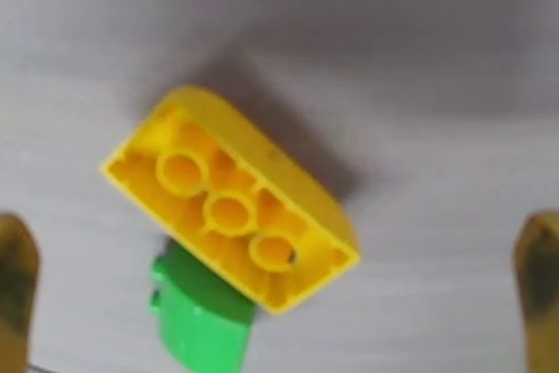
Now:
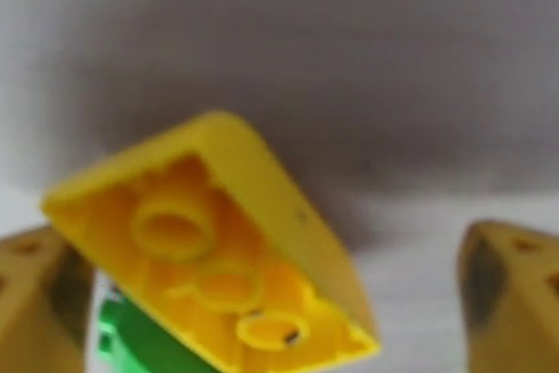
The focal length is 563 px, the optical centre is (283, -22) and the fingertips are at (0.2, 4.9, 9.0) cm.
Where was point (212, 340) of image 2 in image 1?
[236, 266]
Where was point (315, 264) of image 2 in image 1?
[288, 185]
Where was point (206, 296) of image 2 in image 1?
[219, 223]
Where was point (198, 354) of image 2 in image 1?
[230, 284]
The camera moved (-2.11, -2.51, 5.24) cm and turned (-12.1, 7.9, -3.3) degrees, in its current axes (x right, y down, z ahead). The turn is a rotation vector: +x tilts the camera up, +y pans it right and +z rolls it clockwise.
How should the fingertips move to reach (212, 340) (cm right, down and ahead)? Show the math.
Same point in image 1: (236, 266)
Lens distortion: too large to triangulate
Depth by eye ~ 8.7 cm
Right of the camera ~ -1.3 cm
Down from the camera ~ 6.7 cm
Offset = (right, down, depth) - fingertips = (-1.3, 6.7, 8.7) - (0.2, 4.9, 9.0) = (-1.5, 1.8, -0.3) cm
Would closing now pinch that exact spot? maybe
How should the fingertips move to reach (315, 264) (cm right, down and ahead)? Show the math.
Same point in image 1: (288, 185)
Lens distortion: small
With the camera's turn undone = (288, 185) rotated by (12.1, -7.9, 3.3) degrees = (203, 57)
Disparity in y = 57 - 264 = -207 px
Pixels from centre = 57 - (-22) = 79 px
Depth = (focal length * move down - pixels from centre * move ahead) / disparity = (563 * (-2.51) - 79 * 5.24) / (-207) = (-1413.13 - 413.96) / (-207) = -1827.09 / (-207) = 8.8 cm
Right of the camera ~ 0.6 cm
Down from the camera ~ 5.0 cm
Offset = (right, down, depth) - fingertips = (0.6, 5.0, 8.8) - (0.2, 4.9, 9.0) = (0.4, 0.1, -0.2) cm
Would closing now pinch that exact spot? yes
